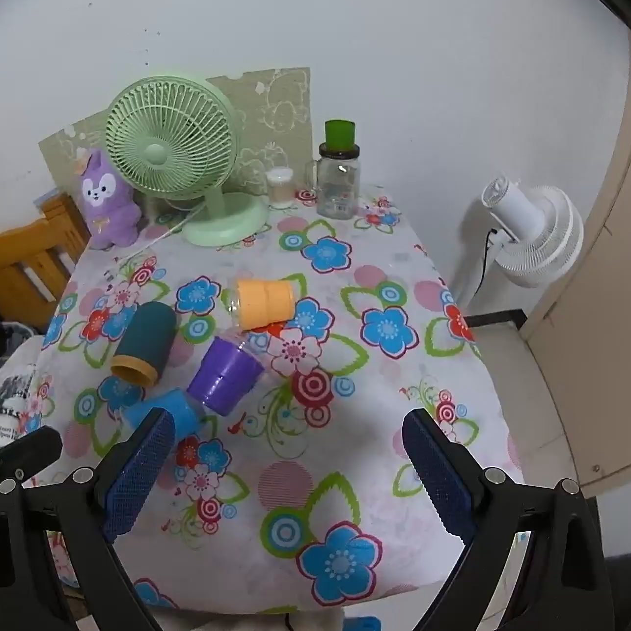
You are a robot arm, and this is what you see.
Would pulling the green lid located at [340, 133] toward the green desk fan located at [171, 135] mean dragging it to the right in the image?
No
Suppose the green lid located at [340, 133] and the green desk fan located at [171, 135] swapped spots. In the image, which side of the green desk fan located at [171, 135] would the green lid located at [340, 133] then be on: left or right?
Left
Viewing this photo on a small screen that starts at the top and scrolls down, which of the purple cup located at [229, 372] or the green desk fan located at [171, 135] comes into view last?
The purple cup
